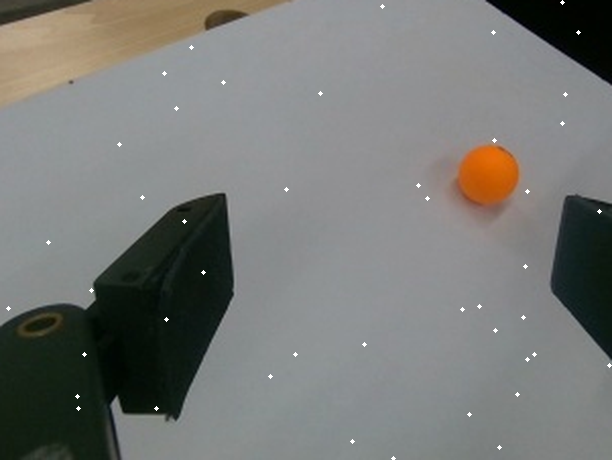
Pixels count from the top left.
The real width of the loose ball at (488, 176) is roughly 4.0 cm.
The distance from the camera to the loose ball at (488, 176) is 29.1 cm.
